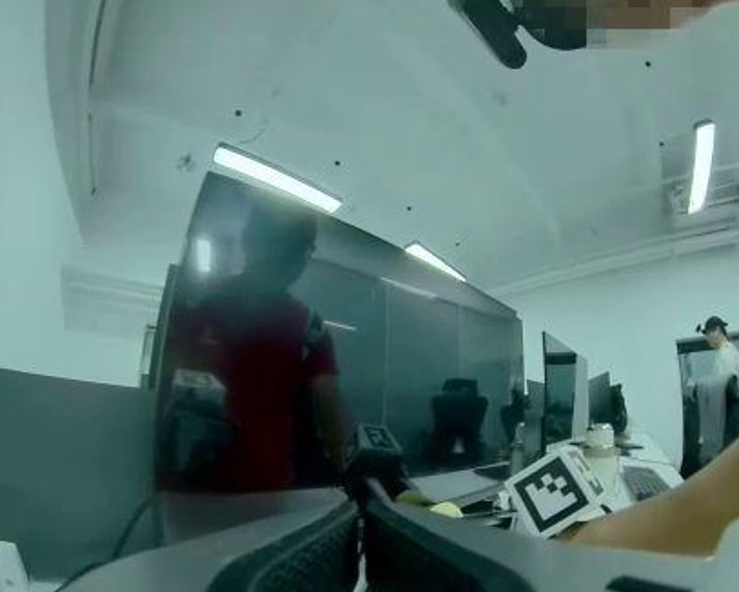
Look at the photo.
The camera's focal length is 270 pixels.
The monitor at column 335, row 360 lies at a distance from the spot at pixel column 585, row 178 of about 385.2 centimetres.
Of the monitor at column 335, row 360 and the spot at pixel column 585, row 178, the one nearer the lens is the monitor at column 335, row 360.
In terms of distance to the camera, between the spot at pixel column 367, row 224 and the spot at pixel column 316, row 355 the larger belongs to the spot at pixel column 367, row 224.
